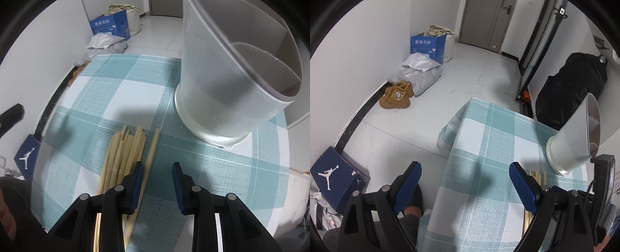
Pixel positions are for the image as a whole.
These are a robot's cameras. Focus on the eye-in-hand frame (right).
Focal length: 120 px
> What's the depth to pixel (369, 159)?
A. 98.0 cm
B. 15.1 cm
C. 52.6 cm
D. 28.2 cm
C
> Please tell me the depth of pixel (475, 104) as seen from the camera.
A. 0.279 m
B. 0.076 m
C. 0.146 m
A
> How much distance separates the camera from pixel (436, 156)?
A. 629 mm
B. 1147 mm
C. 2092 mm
A
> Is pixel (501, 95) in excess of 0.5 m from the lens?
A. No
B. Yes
B
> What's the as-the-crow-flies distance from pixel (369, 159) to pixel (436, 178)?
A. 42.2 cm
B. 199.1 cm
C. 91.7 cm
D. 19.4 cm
A
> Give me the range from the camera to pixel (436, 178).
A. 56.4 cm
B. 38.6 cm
A
